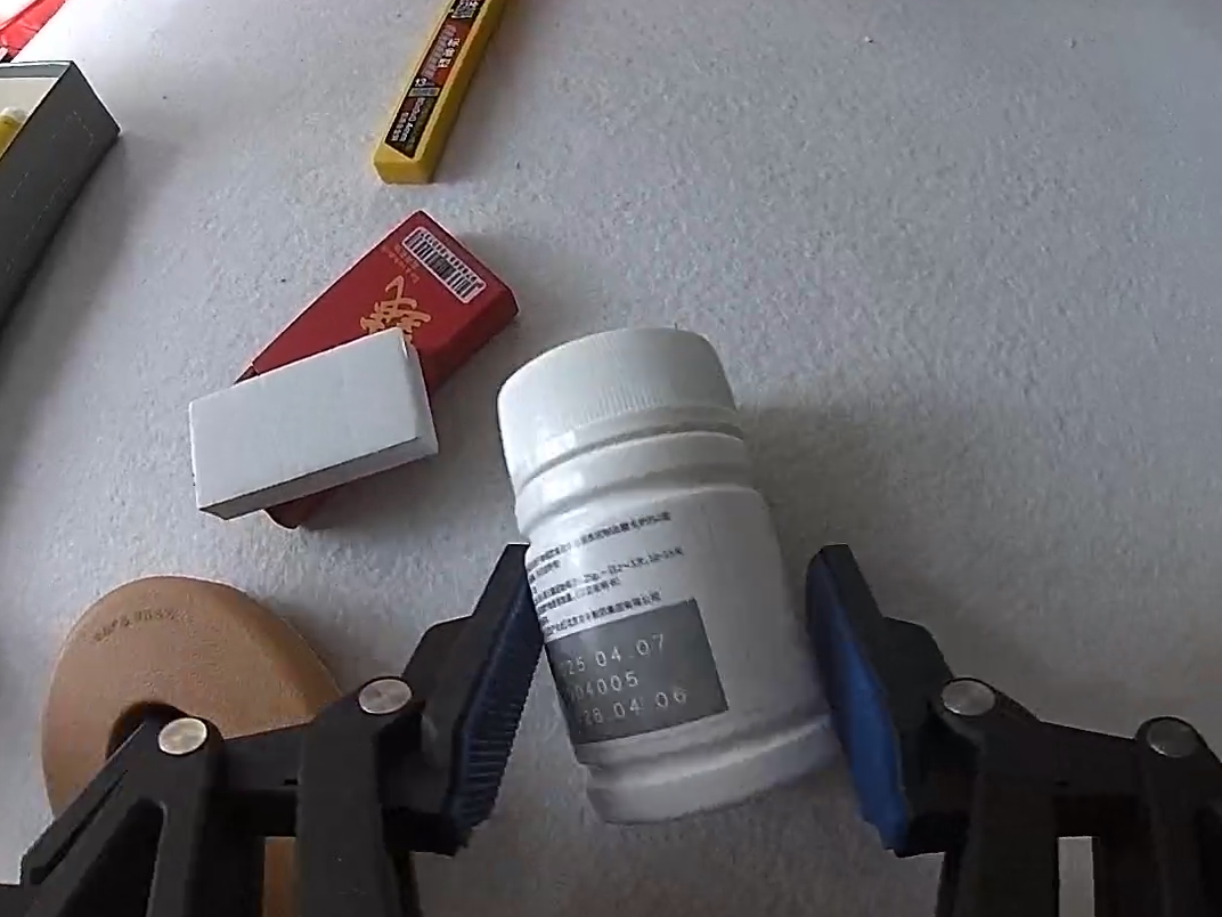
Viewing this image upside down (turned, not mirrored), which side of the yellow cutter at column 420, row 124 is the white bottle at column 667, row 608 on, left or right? left
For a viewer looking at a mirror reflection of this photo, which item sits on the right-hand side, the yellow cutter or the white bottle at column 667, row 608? the yellow cutter
